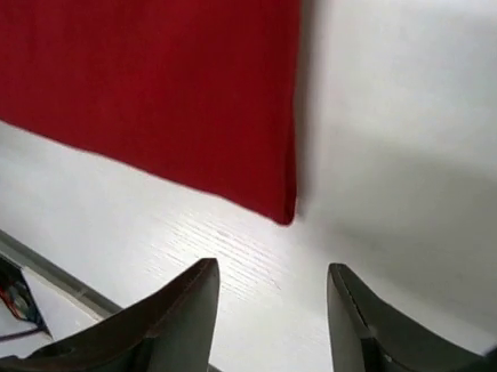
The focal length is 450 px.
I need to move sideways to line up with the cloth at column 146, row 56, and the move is 5.4 centimetres left.
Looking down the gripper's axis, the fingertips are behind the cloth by 8.9 centimetres.
